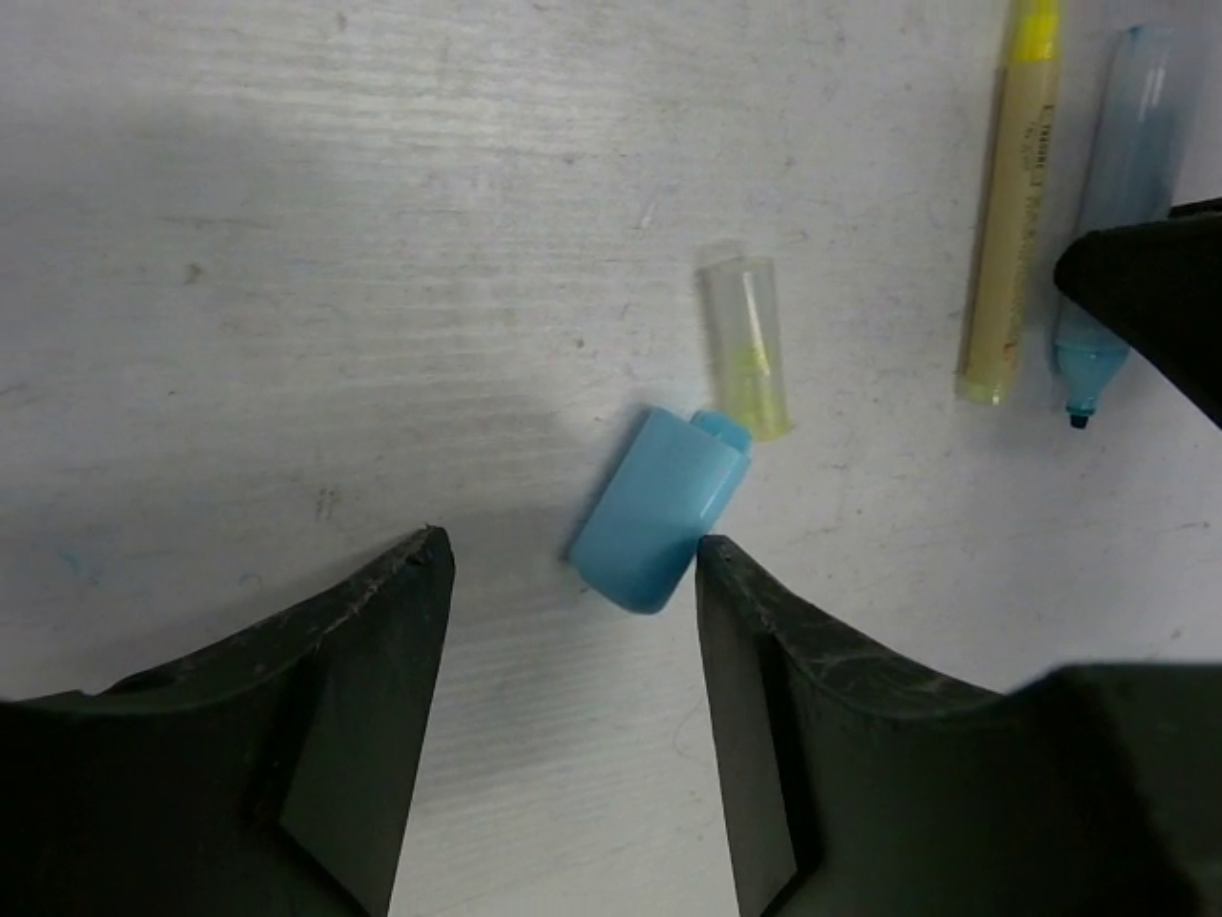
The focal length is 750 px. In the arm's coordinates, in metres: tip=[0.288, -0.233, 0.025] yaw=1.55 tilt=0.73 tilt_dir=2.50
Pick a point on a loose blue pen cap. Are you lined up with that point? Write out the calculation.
Loose blue pen cap: pixel (659, 507)
Spot straight below the gripper: (544, 527)
Offset right in the image ≈ 0.018 m
Offset up in the image ≈ 0.008 m
Image right, in the arm's axes = (cos(yaw), sin(yaw)) = (cos(1.55), sin(1.55)) = (0.021, 1.000)
Image up, in the arm's axes = (-sin(yaw), cos(yaw)) = (-1.000, 0.021)
Move = offset right × image right + offset up × image up = 0.018 × (0.021, 1.000) + 0.008 × (-1.000, 0.021) = (-0.008, 0.018) m
Goal = tip + move = (0.288, -0.233) + (-0.008, 0.018) = (0.280, -0.215) m
Distance to move = √((-0.008)² + 0.018²) = 0.01970 m
Lined up (within 0.02 m)? 0.01970 < 0.02, so yes
